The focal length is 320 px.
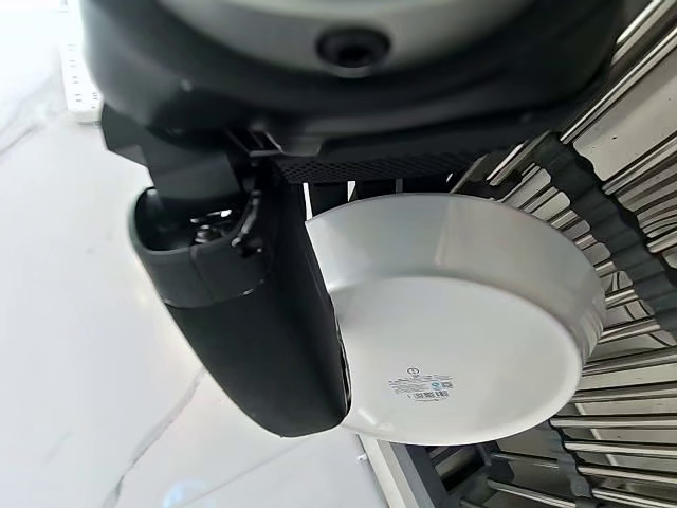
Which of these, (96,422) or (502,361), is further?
(96,422)

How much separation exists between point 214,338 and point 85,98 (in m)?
0.59

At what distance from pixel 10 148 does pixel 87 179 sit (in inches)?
4.91

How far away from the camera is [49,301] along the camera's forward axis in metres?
0.38

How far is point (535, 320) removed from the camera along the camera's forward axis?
11.8 cm

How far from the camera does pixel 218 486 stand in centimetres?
33.7

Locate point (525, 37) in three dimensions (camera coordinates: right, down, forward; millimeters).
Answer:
(25, -31, 42)

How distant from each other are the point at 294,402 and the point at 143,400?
368 mm

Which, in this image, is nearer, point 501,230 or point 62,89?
point 501,230

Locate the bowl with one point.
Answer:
[465, 319]

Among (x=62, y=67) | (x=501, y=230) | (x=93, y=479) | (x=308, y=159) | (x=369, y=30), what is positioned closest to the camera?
(x=369, y=30)

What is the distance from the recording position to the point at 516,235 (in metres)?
0.12

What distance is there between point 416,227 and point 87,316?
42.9 centimetres

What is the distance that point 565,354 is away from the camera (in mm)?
125

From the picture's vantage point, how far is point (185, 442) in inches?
13.66

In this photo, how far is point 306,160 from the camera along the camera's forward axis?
6.2cm

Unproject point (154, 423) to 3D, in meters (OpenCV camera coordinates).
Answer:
(-0.204, 0.176, 0.349)

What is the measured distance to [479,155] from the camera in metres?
0.06
